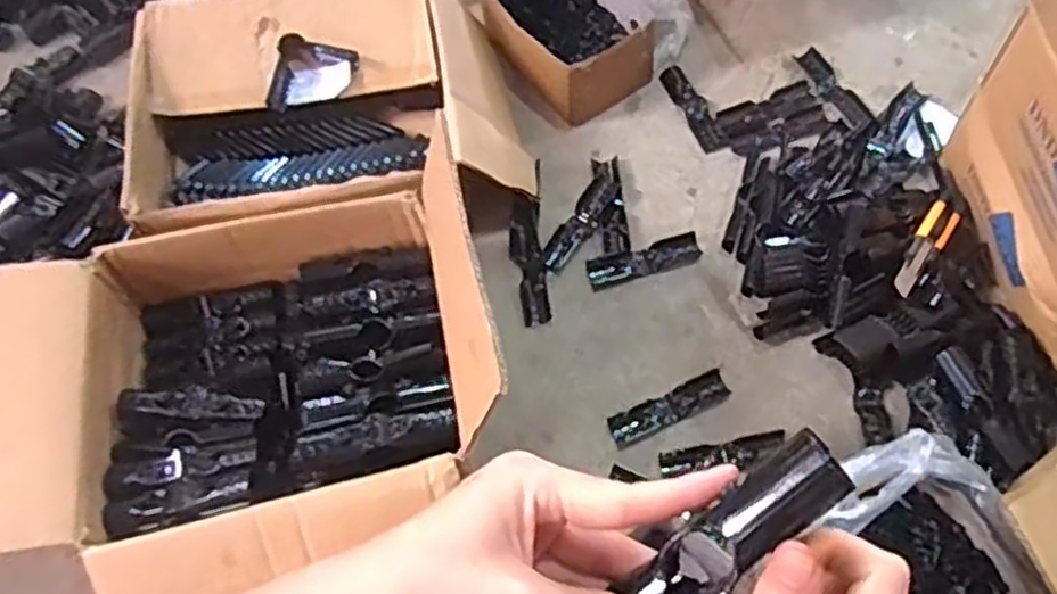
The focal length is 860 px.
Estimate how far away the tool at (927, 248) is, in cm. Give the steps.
Opposite edges: (952, 205), (896, 294)
Actual size across the view ≈ 11.0 cm
Size in pixels = √((952 − 896)² + (294 − 205)²) = 105 px
Depth = focal length × actual size / size in pixels = 860 × 11.0 / 105 = 90.1 cm
